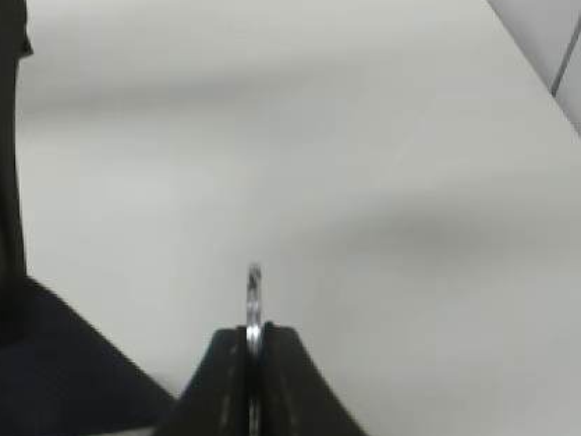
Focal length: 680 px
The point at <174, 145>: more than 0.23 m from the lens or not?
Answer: yes
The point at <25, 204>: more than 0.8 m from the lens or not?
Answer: no
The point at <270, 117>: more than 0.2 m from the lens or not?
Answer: yes
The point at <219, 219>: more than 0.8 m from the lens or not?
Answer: no
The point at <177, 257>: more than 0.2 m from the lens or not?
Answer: yes
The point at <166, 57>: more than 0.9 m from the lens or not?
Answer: no
